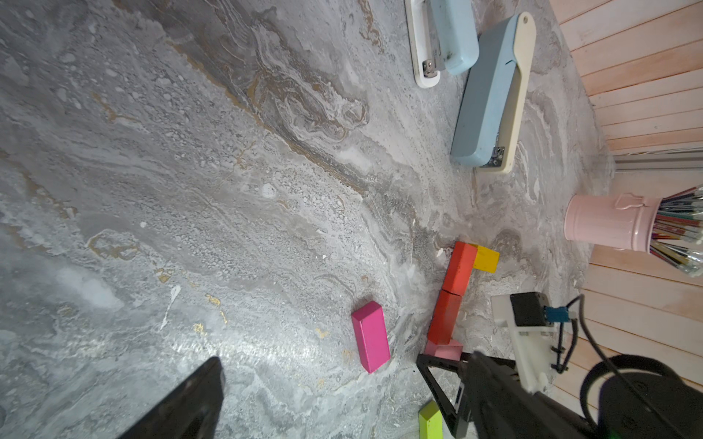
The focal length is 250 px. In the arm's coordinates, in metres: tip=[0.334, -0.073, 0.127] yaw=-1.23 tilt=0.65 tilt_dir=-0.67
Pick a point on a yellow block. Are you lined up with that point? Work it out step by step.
Yellow block: pixel (430, 416)
Going straight down, the gripper lands at: (266, 277)
Offset right in the picture ≈ 0.192 m
Offset up in the picture ≈ -0.206 m
Picture right, in the arm's axes = (cos(yaw), sin(yaw)) = (cos(-1.23), sin(-1.23)) = (0.334, -0.942)
Picture up, in the arm's axes = (-sin(yaw), cos(yaw)) = (0.942, 0.334)
Move = offset right * picture right + offset up * picture up = 0.192 * (0.334, -0.942) + (-0.206) * (0.942, 0.334) = (-0.130, -0.250) m
Target = tip + move = (0.334, -0.073) + (-0.130, -0.250) = (0.204, -0.323) m
Length of the move = sqrt((-0.130)^2 + (-0.250)^2) = 0.282 m
Lined up (within 0.02 m)? 0.282 >= 0.02, so no
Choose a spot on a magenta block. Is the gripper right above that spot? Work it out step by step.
Magenta block: pixel (367, 317)
Going straight down, the gripper lands at: (266, 277)
Offset right in the picture ≈ 0.087 m
Offset up in the picture ≈ -0.050 m
Picture right, in the arm's axes = (cos(yaw), sin(yaw)) = (cos(-1.23), sin(-1.23)) = (0.334, -0.942)
Picture up, in the arm's axes = (-sin(yaw), cos(yaw)) = (0.942, 0.334)
Move = offset right * picture right + offset up * picture up = 0.087 * (0.334, -0.942) + (-0.050) * (0.942, 0.334) = (-0.018, -0.099) m
Target = tip + move = (0.334, -0.073) + (-0.018, -0.099) = (0.316, -0.172) m
Length of the move = sqrt((-0.018)^2 + (-0.099)^2) = 0.101 m
Lined up (within 0.02 m)? 0.101 >= 0.02, so no
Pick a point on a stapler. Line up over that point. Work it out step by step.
Stapler: pixel (484, 145)
Going straight down, the gripper lands at: (266, 277)
Offset right in the picture ≈ 0.215 m
Offset up in the picture ≈ 0.102 m
Picture right, in the arm's axes = (cos(yaw), sin(yaw)) = (cos(-1.23), sin(-1.23)) = (0.334, -0.942)
Picture up, in the arm's axes = (-sin(yaw), cos(yaw)) = (0.942, 0.334)
Move = offset right * picture right + offset up * picture up = 0.215 * (0.334, -0.942) + 0.102 * (0.942, 0.334) = (0.168, -0.168) m
Target = tip + move = (0.334, -0.073) + (0.168, -0.168) = (0.502, -0.241) m
Length of the move = sqrt(0.168^2 + (-0.168)^2) = 0.238 m
Lined up already (within 0.02 m)? 0.238 >= 0.02, so no
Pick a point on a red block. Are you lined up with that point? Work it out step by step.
Red block: pixel (462, 259)
Going straight down, the gripper lands at: (266, 277)
Offset right in the picture ≈ 0.226 m
Offset up in the picture ≈ -0.019 m, ignoring height (the point only appears above the landing spot because of the viewpoint)
Picture right, in the arm's axes = (cos(yaw), sin(yaw)) = (cos(-1.23), sin(-1.23)) = (0.334, -0.942)
Picture up, in the arm's axes = (-sin(yaw), cos(yaw)) = (0.942, 0.334)
Move = offset right * picture right + offset up * picture up = 0.226 * (0.334, -0.942) + (-0.019) * (0.942, 0.334) = (0.058, -0.219) m
Target = tip + move = (0.334, -0.073) + (0.058, -0.219) = (0.392, -0.292) m
Length of the move = sqrt(0.058^2 + (-0.219)^2) = 0.227 m
Lined up (within 0.02 m)? 0.227 >= 0.02, so no
